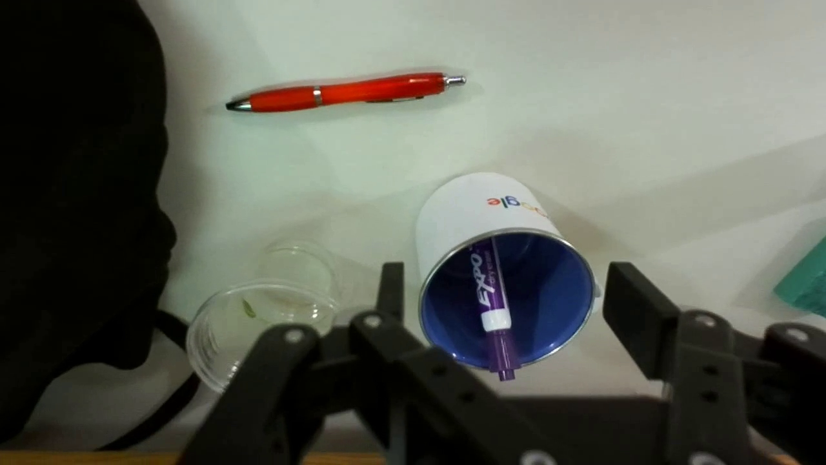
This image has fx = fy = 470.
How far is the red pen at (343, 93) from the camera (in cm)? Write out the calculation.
Actual size ≈ 13.7 cm
Edges: (226, 106), (464, 80)
Apparent size = √((464 − 226)² + (106 − 80)²) = 239 px
Distance = focal length × actual size ÷ apparent size = 470 × 13.7 ÷ 239 = 26.9 cm
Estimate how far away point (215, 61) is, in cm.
26.4
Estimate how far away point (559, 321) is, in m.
0.29
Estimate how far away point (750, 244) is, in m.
0.36
